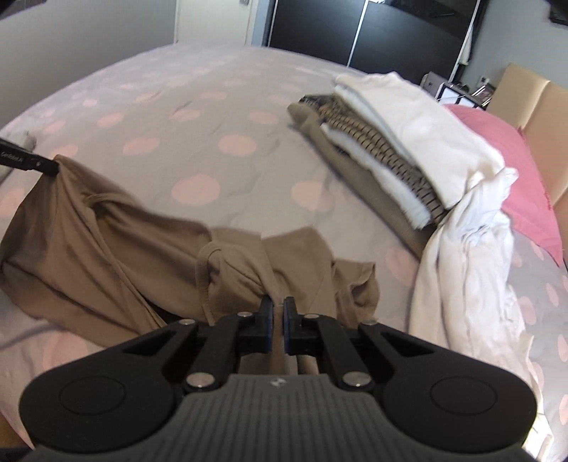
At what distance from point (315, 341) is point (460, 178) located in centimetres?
34.0

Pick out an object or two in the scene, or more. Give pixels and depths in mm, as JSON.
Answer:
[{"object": "white crumpled sheet", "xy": [462, 256], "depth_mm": 297}]

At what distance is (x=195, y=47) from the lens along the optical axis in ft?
3.650

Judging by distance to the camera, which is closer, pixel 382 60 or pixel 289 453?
pixel 289 453

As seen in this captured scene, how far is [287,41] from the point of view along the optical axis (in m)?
1.921

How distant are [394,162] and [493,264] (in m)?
0.217

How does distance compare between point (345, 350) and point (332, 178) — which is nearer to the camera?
point (345, 350)

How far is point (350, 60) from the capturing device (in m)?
1.899

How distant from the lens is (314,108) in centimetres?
52.2

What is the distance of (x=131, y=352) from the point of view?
66 mm

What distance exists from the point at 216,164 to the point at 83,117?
0.440m

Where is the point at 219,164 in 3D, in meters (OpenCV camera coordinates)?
(-0.102, -0.130, 0.438)

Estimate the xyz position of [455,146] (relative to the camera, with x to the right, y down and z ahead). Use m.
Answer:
(0.280, -0.149, 0.338)

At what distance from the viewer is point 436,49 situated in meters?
1.548

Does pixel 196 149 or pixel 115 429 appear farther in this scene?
pixel 196 149

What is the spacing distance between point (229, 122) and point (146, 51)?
2234 mm

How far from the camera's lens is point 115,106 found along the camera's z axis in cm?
54.3

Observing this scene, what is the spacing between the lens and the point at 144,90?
627 mm
